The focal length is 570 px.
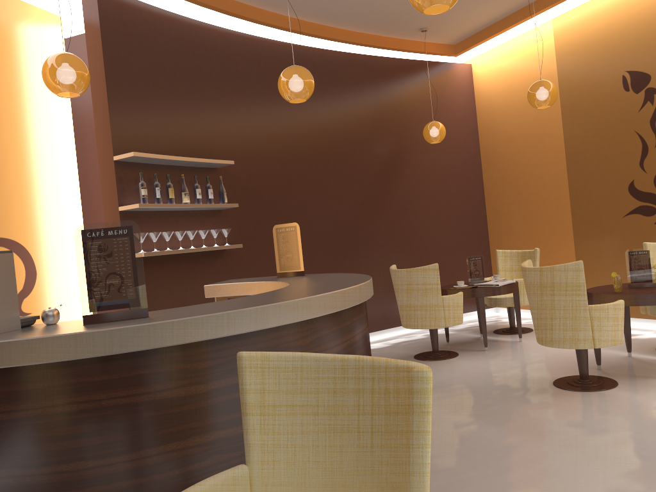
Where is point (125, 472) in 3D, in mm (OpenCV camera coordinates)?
(-773, 867, 2174)

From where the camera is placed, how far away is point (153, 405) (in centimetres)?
221

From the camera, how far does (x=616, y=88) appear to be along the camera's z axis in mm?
6543

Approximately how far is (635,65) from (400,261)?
3.60 meters

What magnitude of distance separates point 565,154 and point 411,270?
298cm

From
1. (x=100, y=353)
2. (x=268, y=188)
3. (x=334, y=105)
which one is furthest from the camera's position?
(x=334, y=105)

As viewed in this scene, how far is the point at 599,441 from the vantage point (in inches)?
133

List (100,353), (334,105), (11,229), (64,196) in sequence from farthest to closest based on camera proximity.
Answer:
1. (334,105)
2. (64,196)
3. (11,229)
4. (100,353)

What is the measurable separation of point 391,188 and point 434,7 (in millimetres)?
4672

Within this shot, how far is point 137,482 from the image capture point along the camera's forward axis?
2184 mm

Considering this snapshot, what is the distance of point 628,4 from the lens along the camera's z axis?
632 centimetres

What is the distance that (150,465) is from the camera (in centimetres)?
220

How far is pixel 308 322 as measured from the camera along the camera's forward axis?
2.64m

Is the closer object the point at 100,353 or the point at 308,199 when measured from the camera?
the point at 100,353

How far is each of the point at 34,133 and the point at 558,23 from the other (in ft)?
20.3

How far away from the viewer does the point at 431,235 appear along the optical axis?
808cm

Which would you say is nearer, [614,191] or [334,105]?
[614,191]

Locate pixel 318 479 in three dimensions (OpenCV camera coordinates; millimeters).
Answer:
(-29, 721, 1753)

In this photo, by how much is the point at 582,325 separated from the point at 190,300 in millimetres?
3532

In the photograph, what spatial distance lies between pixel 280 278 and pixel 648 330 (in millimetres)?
4508

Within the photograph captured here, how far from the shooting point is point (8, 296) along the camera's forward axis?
2.38 m

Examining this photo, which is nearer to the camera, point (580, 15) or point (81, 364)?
point (81, 364)

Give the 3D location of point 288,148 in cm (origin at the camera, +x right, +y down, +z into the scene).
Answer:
(-47, -116, 680)
